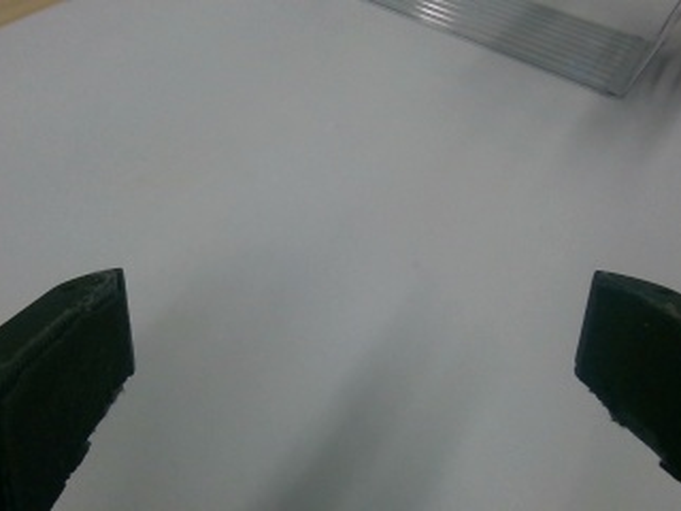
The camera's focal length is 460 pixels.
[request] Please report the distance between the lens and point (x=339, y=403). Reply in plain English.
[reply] 18.5 cm or so.
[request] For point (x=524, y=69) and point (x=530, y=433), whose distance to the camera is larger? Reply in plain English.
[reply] Point (x=524, y=69), I'd say.
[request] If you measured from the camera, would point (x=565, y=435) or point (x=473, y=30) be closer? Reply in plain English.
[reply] Point (x=565, y=435), it seems.
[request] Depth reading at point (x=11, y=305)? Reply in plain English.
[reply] Close to 19.2 cm.
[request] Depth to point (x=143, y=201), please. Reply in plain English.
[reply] It's roughly 23.3 cm from the lens.
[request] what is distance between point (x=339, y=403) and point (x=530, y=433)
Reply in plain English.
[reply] Straight line: 7.6 cm.
